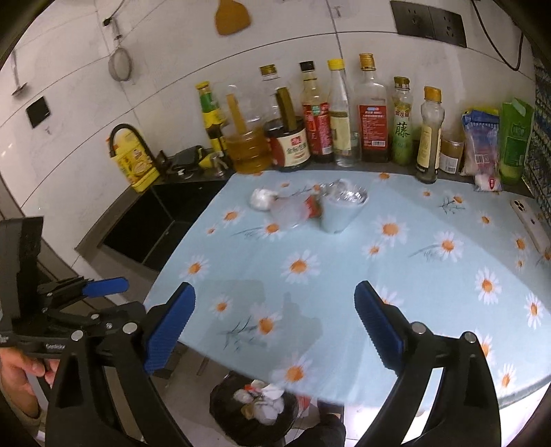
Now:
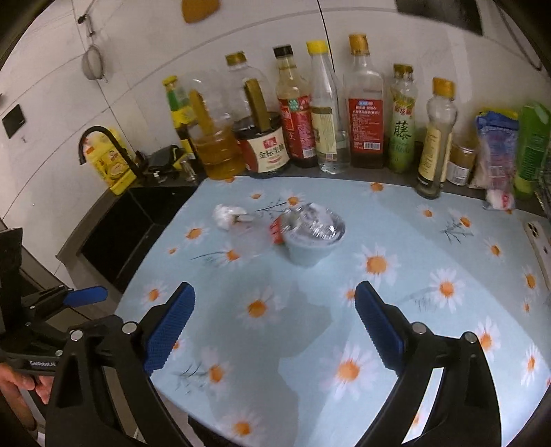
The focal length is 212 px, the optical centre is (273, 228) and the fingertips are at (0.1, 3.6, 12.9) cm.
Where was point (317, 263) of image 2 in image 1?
[344, 230]
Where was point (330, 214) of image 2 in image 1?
[355, 186]
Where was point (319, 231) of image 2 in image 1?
[348, 197]
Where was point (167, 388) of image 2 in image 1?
[214, 349]
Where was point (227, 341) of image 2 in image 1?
[274, 295]
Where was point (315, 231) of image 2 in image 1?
[346, 197]
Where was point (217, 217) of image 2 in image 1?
[256, 199]
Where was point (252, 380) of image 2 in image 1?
[301, 326]
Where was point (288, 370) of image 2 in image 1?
[331, 314]
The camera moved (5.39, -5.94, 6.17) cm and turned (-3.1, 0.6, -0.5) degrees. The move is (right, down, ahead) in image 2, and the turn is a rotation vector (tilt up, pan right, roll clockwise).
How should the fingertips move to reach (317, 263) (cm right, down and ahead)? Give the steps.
Same point in image 1: (344, 230)
Lens distortion: small
Corrected for the turn = (344, 230) rotated by (3.1, -0.6, 0.5) degrees = (342, 219)
Parallax in y = 219 - 263 = -44 px
Pixels from centre = 219 - 228 = -9 px
Depth = (focal length * move down - pixels from centre * move ahead) / parallax = (212 * (-5.94) - (-9) * 6.17) / (-44) = (-1259.28 - (-55.53)) / (-44) = -1203.75 / (-44) = 27.4 cm
Right of the camera ~ 5.9 cm
Down from the camera ~ 4.7 cm
From the fingertips = (right, down, depth) - fingertips = (5.9, 4.7, 27.4) - (0.1, 3.6, 12.9) = (5.8, 1.1, 14.5) cm
If I closed now, would that point be between the fingertips? no
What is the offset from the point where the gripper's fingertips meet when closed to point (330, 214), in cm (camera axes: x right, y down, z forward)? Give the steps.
Same point in image 1: (355, 186)
Lens distortion: too large to triangulate
Depth by eye ~ 21.8 cm
Right of the camera = (x - centre x) * depth / focal length = (330 - 273) * 21.8 / 212 = 5.9 cm
Down from the camera = (y - centre y) * depth / focal length = (214 - 228) * 21.8 / 212 = -1.4 cm
From the fingertips = (right, down, depth) - fingertips = (5.9, -1.4, 21.8) - (0.1, 3.6, 12.9) = (5.8, -5.0, 8.9) cm
If I closed now, would that point be between the fingertips? no
